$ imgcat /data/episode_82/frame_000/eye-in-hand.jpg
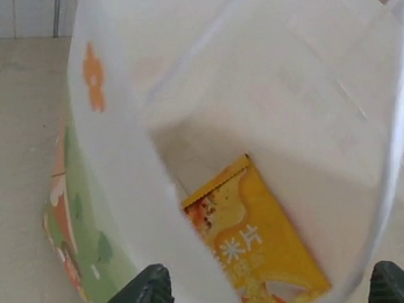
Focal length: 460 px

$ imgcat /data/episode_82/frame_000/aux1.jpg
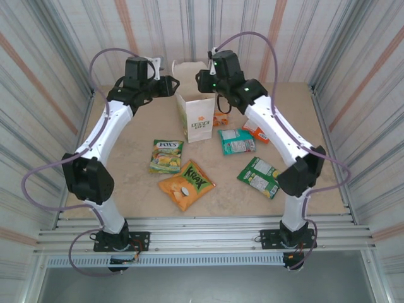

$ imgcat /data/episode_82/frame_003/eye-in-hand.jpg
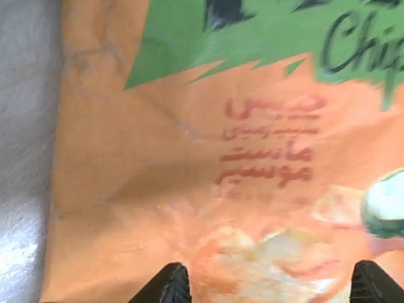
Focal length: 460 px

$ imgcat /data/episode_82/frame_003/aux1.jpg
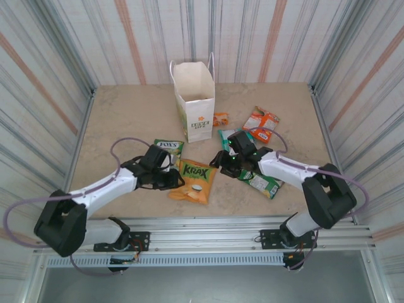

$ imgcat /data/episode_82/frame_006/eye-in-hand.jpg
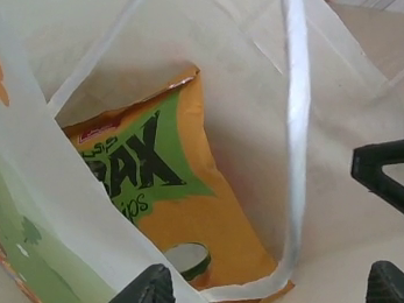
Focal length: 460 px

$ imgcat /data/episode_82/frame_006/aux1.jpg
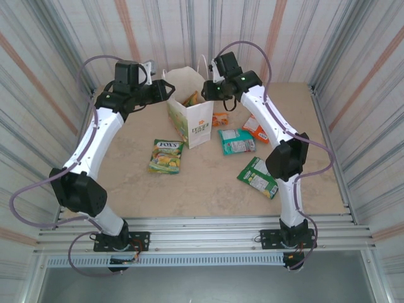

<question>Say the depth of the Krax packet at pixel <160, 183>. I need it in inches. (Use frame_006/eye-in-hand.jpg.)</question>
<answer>11.5</answer>
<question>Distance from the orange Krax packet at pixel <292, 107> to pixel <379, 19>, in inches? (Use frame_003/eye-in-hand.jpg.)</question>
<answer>1.4</answer>
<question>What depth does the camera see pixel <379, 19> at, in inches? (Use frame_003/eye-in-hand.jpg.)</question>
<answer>4.6</answer>
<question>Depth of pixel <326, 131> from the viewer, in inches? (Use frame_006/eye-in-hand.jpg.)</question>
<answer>10.5</answer>
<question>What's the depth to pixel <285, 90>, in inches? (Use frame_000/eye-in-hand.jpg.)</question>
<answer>11.3</answer>
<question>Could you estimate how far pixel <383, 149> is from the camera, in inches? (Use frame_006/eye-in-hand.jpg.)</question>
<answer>7.9</answer>
